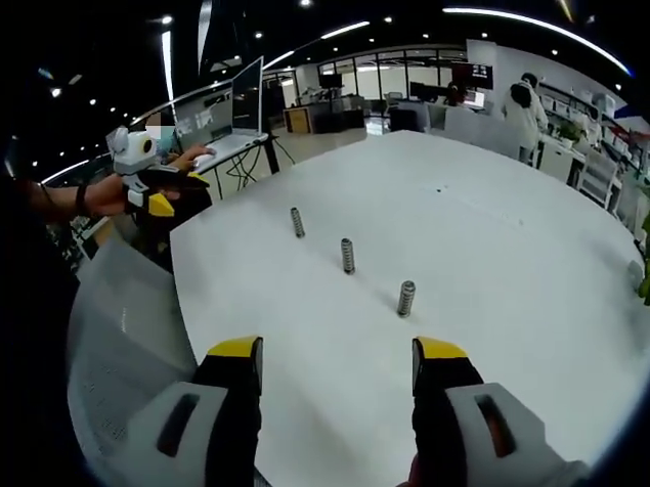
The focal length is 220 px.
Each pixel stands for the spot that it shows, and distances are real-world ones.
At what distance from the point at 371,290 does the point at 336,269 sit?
0.066 m

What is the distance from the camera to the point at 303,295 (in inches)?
11.75

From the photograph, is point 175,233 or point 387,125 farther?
point 387,125

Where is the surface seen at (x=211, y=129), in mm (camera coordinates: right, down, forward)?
(-2958, -2943, 4468)

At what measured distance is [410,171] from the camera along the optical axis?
57.2cm

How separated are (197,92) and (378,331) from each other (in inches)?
253.97

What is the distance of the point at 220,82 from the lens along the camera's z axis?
4035 millimetres

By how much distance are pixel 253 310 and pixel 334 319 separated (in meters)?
0.118

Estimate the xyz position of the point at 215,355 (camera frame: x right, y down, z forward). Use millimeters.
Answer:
(-51, 51, 80)

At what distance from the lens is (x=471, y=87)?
1964 mm

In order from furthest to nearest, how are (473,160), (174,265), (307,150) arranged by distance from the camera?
(307,150) > (473,160) > (174,265)

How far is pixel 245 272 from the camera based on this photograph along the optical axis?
0.353 metres

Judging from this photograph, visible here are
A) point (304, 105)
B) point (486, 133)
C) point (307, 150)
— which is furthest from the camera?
point (304, 105)

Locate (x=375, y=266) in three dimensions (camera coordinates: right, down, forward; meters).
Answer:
(0.075, 0.035, 0.319)

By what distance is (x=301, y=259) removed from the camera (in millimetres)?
357

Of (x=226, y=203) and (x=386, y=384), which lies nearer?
(x=386, y=384)

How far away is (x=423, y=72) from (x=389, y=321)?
21.097 feet

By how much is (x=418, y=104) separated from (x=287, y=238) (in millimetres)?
4619

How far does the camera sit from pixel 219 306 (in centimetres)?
30.1

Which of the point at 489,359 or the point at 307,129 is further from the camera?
the point at 307,129

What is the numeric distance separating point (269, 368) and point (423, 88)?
226.94 inches

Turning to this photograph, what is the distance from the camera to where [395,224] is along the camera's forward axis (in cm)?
38.8

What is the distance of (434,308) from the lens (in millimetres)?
244
